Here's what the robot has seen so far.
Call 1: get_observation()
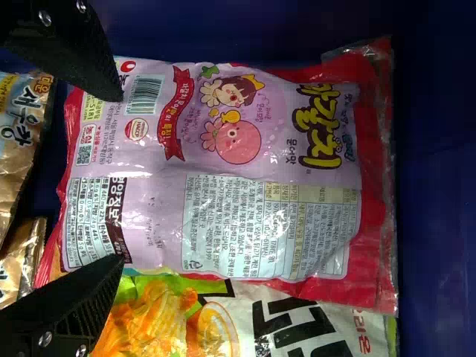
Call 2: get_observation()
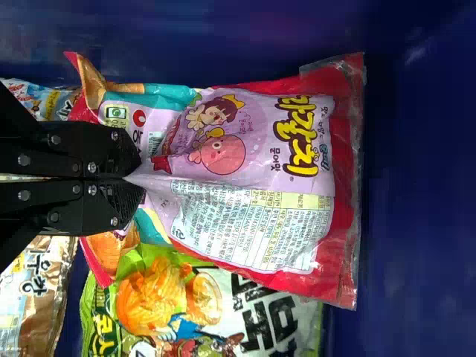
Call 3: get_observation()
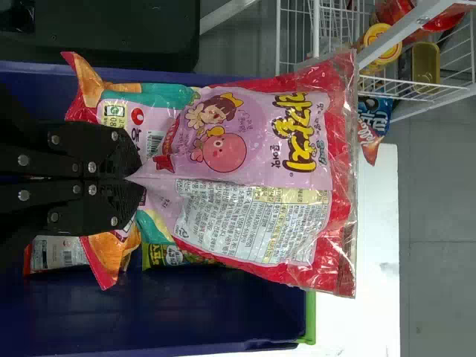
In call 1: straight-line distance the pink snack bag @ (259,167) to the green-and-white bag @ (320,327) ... 10.4cm
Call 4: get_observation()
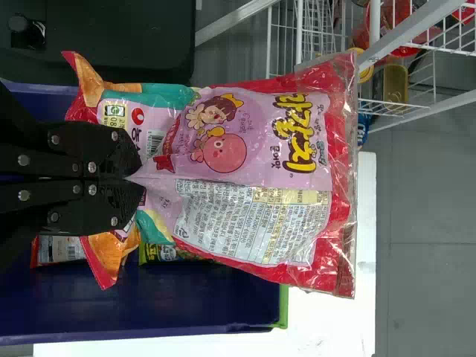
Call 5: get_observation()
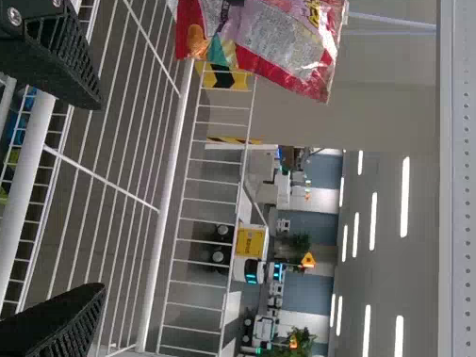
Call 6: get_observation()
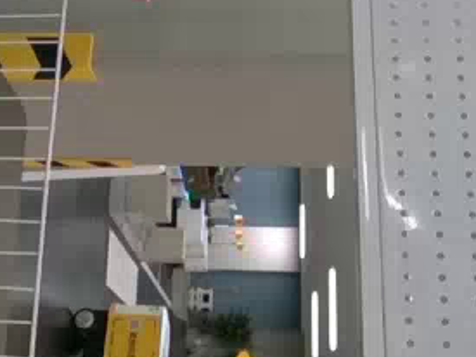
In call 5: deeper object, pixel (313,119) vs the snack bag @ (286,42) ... pixel (313,119)
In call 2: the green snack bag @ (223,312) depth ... 23.1cm
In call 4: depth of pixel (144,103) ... 19.8cm
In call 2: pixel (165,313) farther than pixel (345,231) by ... 4.7cm
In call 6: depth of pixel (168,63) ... 172.5cm
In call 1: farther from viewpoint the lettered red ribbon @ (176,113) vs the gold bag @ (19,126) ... the gold bag
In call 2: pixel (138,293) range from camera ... 23.3cm
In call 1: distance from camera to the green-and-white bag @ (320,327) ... 17.6cm
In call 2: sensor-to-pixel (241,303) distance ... 23.4cm
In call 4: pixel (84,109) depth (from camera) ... 18.4cm
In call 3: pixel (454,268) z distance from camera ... 111.1cm
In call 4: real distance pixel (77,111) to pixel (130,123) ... 3.3cm
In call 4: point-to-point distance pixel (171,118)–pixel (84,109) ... 5.3cm
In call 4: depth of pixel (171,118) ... 20.4cm
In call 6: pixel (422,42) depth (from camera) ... 58.0cm
